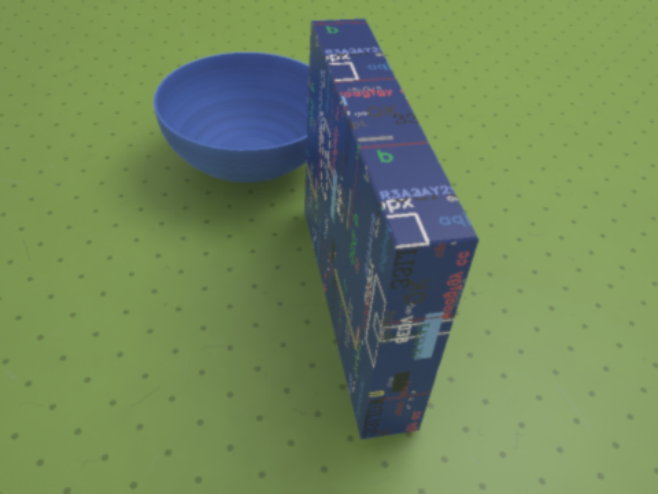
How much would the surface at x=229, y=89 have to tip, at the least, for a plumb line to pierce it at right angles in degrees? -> 59°.
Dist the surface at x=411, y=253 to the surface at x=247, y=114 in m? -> 0.278 meters.
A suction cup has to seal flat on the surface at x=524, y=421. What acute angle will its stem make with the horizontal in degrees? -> 90°.
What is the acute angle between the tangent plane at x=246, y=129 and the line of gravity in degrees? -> 57°.
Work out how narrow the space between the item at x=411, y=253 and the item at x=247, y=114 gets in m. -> 0.006 meters.
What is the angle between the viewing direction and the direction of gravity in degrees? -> 45°.
